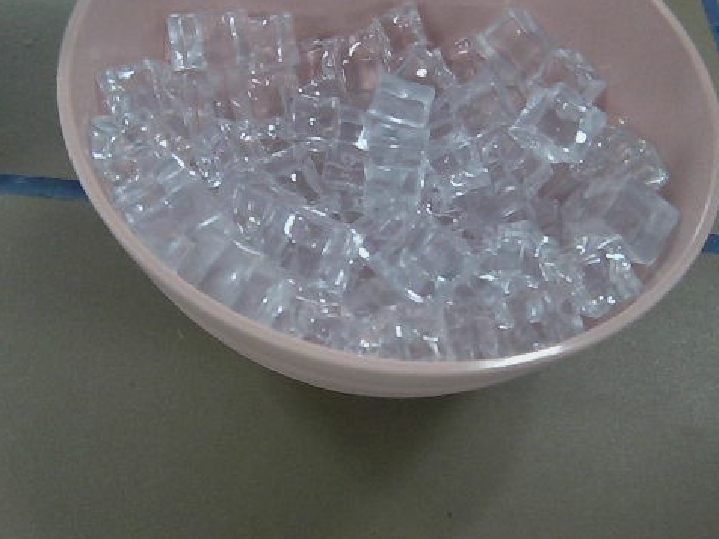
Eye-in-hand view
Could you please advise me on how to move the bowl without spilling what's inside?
Please keep the bowl level and well supported, and move it slowly.

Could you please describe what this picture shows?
A pink bowl filled with clear cubes that look like ice sits on a grey-brown surface with strips of blue tape visible at the sides.

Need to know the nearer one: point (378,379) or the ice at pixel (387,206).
Point (378,379).

